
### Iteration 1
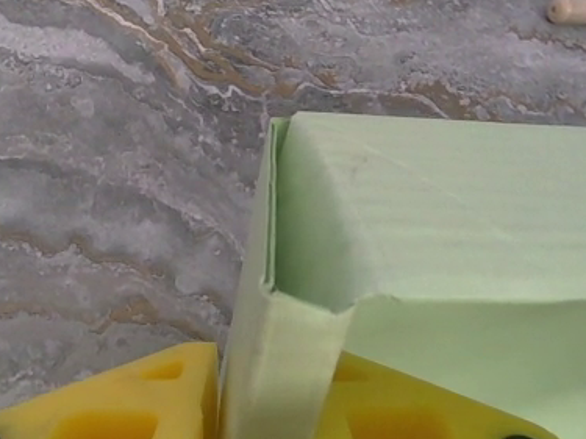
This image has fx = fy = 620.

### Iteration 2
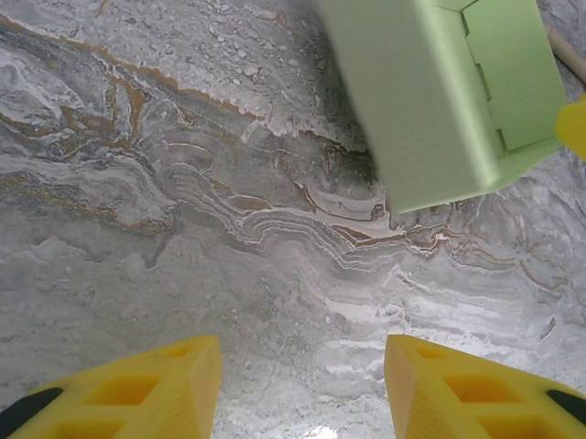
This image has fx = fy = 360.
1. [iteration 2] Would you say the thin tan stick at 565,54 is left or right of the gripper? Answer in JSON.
{"answer": "right"}

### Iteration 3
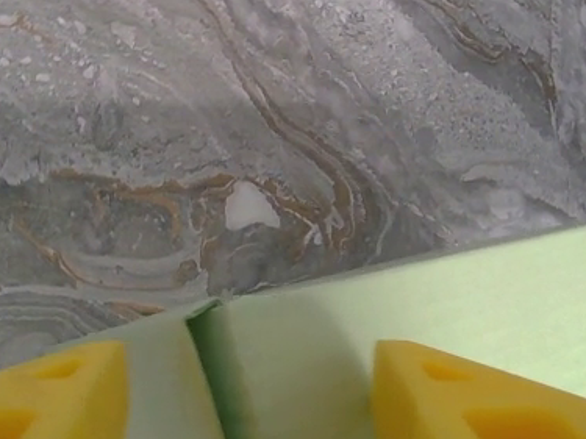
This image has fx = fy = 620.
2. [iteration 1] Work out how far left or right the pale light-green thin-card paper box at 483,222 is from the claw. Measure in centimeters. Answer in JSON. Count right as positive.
{"right_cm": 2.6}
